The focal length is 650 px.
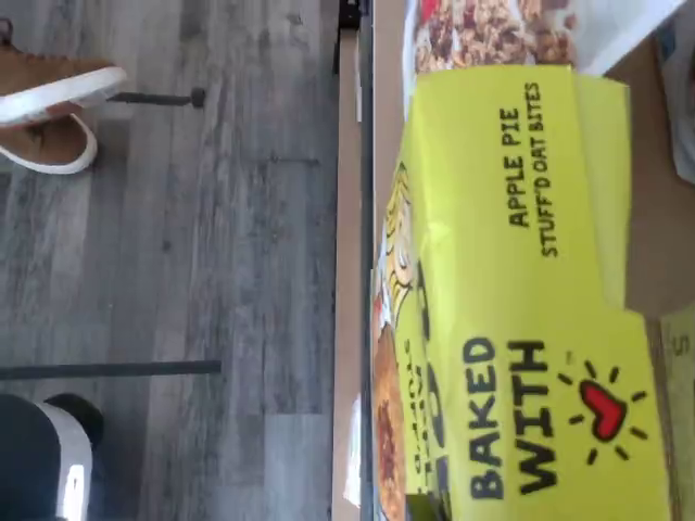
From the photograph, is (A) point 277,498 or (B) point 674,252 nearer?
(B) point 674,252

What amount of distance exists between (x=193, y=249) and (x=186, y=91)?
0.291 metres

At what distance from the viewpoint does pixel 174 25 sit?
3.872 ft

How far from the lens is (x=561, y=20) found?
8.01 inches

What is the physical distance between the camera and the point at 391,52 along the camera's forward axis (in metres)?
0.331

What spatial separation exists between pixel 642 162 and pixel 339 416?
2.194ft

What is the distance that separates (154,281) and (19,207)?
0.253 m

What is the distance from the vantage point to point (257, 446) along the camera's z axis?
96.5cm

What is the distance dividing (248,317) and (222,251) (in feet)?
0.389

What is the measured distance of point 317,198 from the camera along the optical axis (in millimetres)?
1095

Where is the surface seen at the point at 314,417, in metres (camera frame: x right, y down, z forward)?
(-0.064, 0.218, 0.984)

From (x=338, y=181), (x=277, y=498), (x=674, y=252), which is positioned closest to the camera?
(x=674, y=252)

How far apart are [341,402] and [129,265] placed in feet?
1.327

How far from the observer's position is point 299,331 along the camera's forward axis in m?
1.023

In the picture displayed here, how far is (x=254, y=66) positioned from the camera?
1164 mm

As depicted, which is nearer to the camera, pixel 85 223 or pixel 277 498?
pixel 277 498

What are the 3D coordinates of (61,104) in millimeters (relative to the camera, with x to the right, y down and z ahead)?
(-432, -245, 965)

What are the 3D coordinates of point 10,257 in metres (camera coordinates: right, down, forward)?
(-0.540, -0.023, 1.028)

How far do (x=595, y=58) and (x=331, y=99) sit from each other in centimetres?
98.9

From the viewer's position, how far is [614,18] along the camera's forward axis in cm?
18.8

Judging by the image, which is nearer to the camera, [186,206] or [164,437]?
[164,437]

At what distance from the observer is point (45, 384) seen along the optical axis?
0.973 m

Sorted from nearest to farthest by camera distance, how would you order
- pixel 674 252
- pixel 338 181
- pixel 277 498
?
pixel 674 252, pixel 277 498, pixel 338 181
